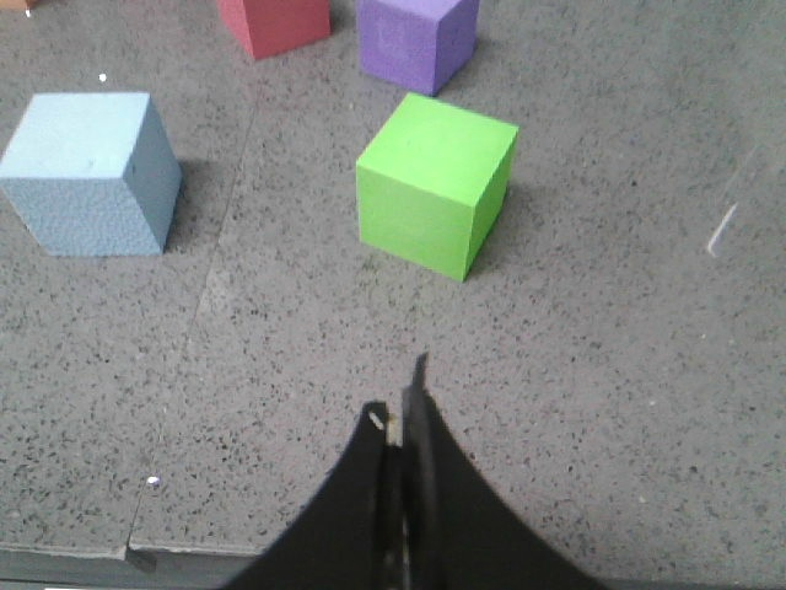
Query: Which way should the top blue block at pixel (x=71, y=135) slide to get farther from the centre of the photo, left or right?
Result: left
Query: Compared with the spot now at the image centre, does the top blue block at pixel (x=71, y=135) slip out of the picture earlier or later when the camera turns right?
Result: earlier
